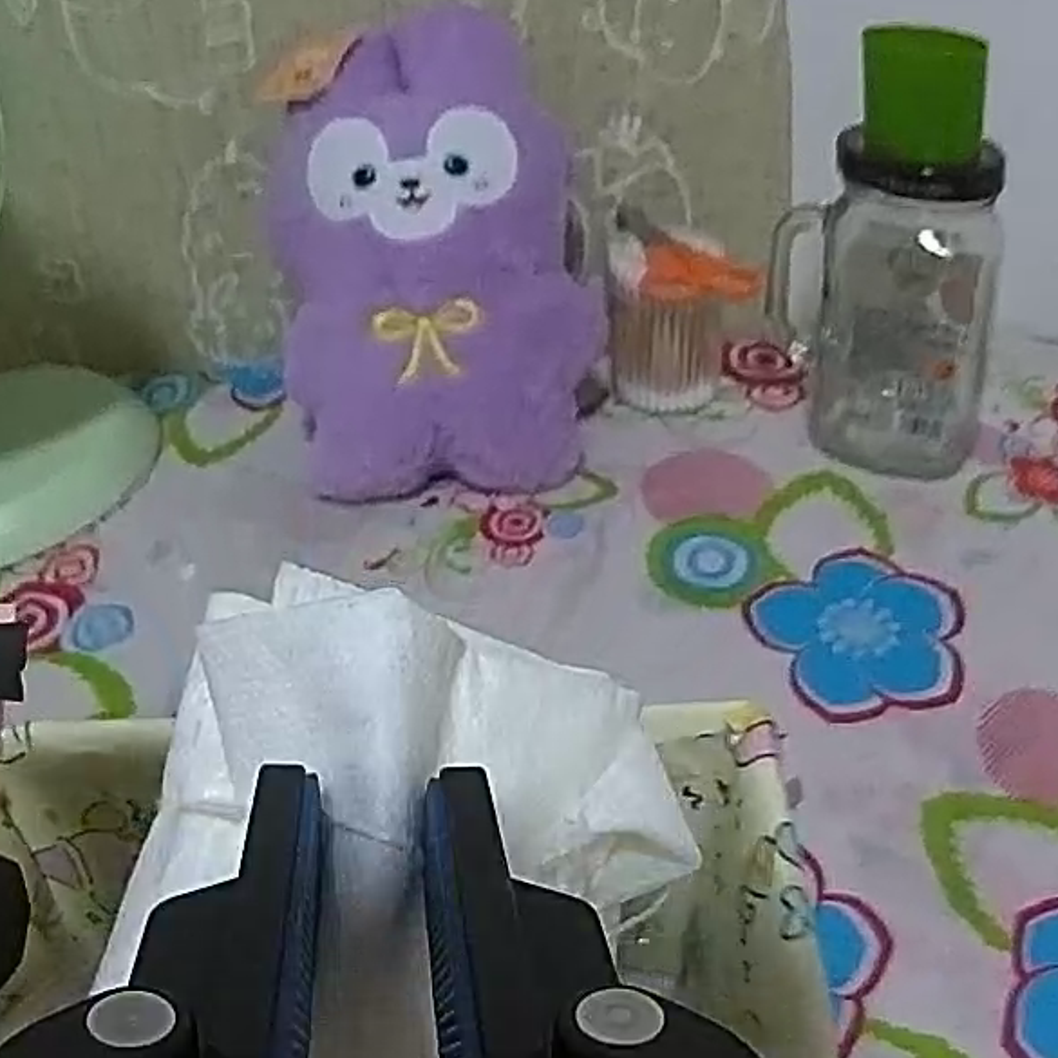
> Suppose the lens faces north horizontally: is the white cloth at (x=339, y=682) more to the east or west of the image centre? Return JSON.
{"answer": "west"}
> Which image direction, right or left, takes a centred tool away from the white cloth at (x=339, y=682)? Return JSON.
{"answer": "right"}
